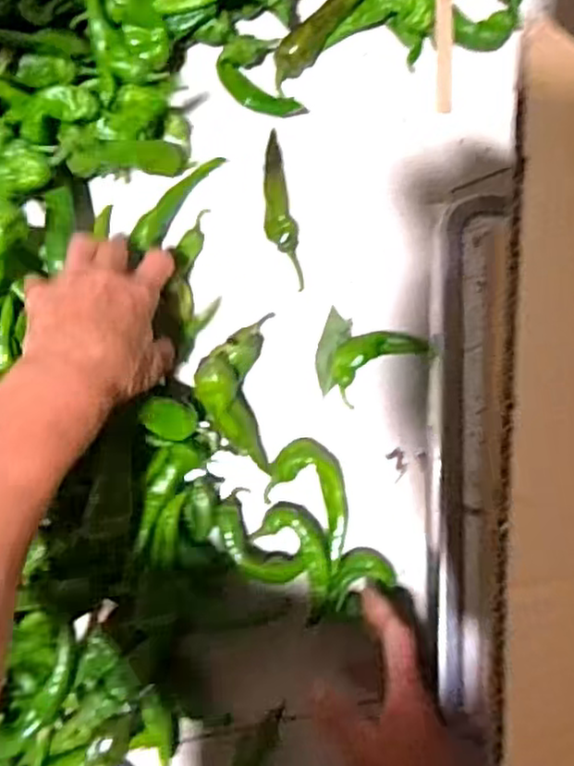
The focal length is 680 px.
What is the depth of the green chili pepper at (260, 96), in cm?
53.9
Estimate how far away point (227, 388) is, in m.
0.478
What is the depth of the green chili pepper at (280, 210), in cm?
53.6
